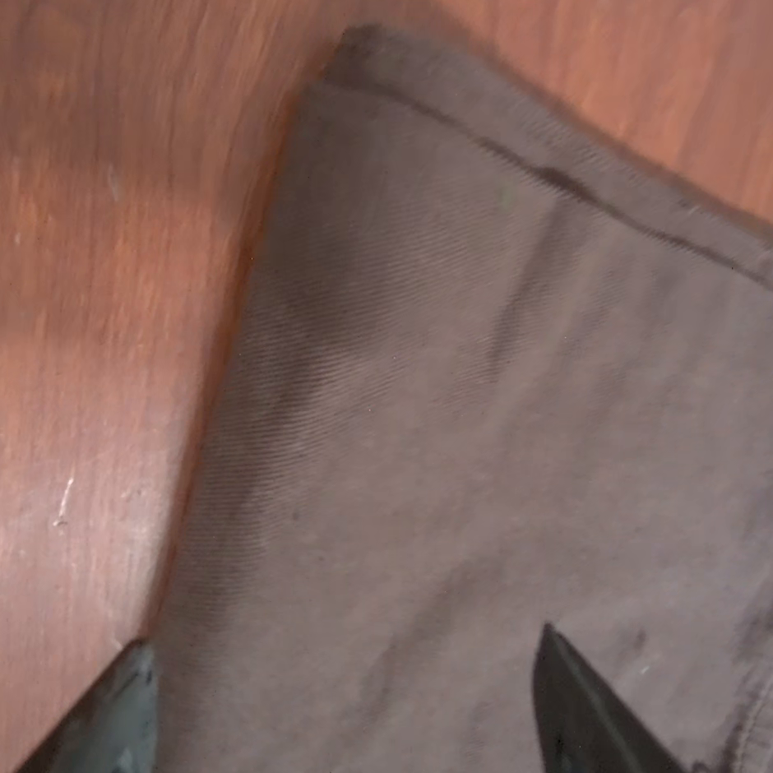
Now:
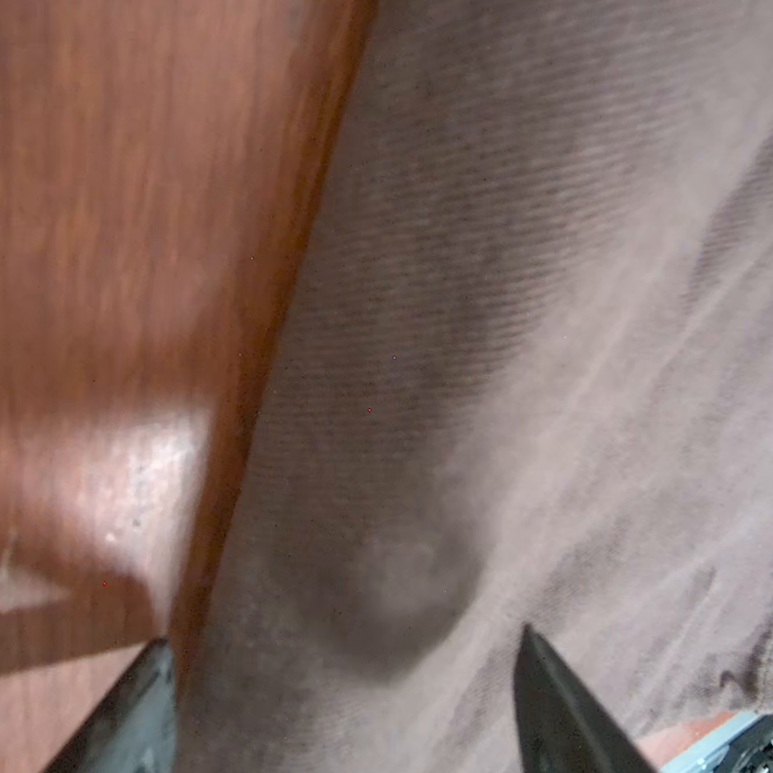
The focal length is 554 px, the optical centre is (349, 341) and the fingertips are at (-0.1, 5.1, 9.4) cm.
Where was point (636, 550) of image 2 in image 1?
[522, 579]
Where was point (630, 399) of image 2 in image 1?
[471, 443]
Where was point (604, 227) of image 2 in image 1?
[379, 323]
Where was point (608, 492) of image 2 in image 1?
[480, 521]
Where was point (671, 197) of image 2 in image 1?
[417, 306]
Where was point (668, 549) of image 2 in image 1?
[561, 588]
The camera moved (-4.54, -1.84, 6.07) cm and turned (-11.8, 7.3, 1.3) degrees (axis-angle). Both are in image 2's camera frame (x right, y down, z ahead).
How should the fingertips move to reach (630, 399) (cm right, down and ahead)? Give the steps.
Same point in image 1: (471, 443)
Lens distortion: small
Corrected for the turn = (471, 443) rotated by (11.8, -7.3, -1.3) degrees = (398, 325)
Disparity in x = 398 - 630 = -232 px
Pixels from centre = 398 - 349 = 49 px
Depth = (focal length * move right - pixels from centre * move ahead) / disparity = (554 * (-4.54) - 49 * 6.07) / (-232) = (-2515.16 - 297.43) / (-232) = -2812.59 / (-232) = 12.1 cm
Right of the camera = (x - centre x) * depth / focal length = (630 - 349) * 12.1 / 554 = 6.1 cm
Down from the camera = (y - centre y) * depth / focal length = (399 - 341) * 12.1 / 554 = 1.3 cm
From the fingertips = (right, down, depth) - fingertips = (6.1, 1.3, 12.1) - (-0.1, 5.1, 9.4) = (6.2, -3.8, 2.7) cm
Between the fingers? no
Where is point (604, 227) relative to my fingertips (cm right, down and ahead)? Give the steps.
Same point in image 1: (379, 323)
Lens distortion: small
Corrected for the turn = (379, 323) rotated by (11.8, -7.3, -1.3) degrees = (306, 206)
Disparity in x = 306 - 604 = -298 px
Pixels from centre = 306 - 349 = -43 px
Depth = (focal length * move right - pixels from centre * move ahead) / disparity = (554 * (-4.54) - (-43) * 6.07) / (-298) = (-2515.16 - (-261.01)) / (-298) = -2254.15 / (-298) = 7.6 cm
Right of the camera = (x - centre x) * depth / focal length = (604 - 349) * 7.6 / 554 = 3.5 cm
Down from the camera = (y - centre y) * depth / focal length = (227 - 341) * 7.6 / 554 = -1.6 cm
From the fingertips = (right, down, depth) - fingertips = (3.5, -1.6, 7.6) - (-0.1, 5.1, 9.4) = (3.6, -6.7, -1.8) cm
Between the fingers? no
